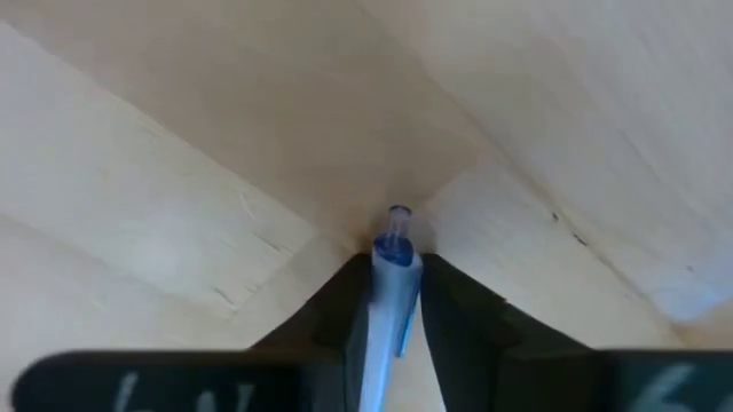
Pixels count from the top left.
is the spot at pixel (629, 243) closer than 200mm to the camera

yes

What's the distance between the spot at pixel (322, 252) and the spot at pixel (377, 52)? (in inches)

around 1.9in

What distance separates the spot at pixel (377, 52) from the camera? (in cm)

around 6.6cm

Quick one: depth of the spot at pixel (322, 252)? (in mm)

around 93mm

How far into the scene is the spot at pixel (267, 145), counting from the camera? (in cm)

around 7.6cm

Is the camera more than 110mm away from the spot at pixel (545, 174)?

no

